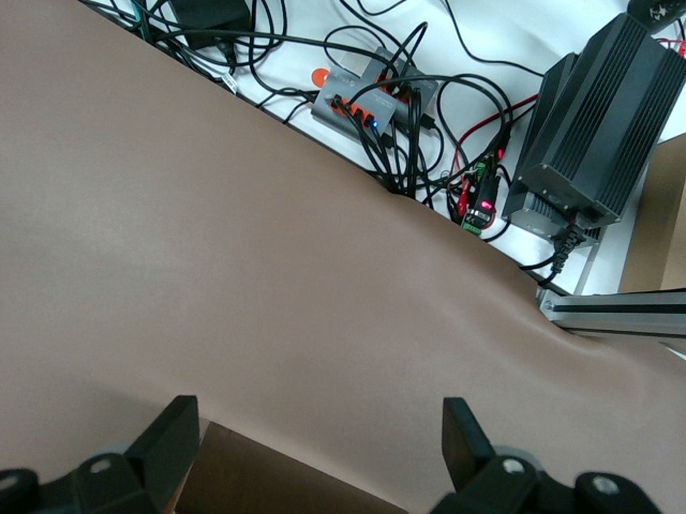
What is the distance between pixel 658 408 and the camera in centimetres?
58.9

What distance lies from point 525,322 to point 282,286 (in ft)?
1.080

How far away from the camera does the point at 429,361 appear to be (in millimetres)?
525

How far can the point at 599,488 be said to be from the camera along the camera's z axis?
95 mm

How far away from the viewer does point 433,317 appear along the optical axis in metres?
0.534

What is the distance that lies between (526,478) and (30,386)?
507 mm

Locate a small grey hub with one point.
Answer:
(360,96)

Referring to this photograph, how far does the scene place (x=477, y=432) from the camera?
0.124m

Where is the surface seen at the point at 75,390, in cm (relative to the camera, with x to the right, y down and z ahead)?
(-29.0, 13.8, 44.0)

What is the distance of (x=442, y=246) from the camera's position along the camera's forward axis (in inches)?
21.56

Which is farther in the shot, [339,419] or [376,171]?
[376,171]

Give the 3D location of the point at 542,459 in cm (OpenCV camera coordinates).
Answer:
(25.9, 26.1, 54.2)

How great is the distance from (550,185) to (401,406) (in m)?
0.324

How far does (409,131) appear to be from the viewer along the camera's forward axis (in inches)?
20.84

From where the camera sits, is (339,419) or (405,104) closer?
(339,419)

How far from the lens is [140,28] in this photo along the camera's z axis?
19.59 inches

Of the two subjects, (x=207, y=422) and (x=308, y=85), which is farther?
(x=308, y=85)

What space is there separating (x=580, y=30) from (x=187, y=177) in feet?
2.064
